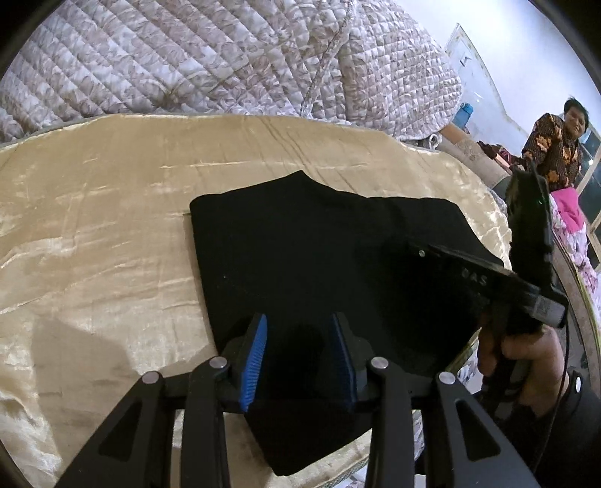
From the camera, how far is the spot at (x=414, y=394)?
Roughly 0.060 m.
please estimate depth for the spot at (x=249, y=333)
Roughly 0.098 m.
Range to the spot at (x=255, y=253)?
Roughly 0.161 m.
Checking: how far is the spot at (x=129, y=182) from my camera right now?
Roughly 0.170 m.
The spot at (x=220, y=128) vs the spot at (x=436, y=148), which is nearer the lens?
The spot at (x=220, y=128).
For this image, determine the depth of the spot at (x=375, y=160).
Roughly 0.375 m.
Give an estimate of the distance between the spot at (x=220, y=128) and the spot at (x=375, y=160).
Roughly 0.269 m.
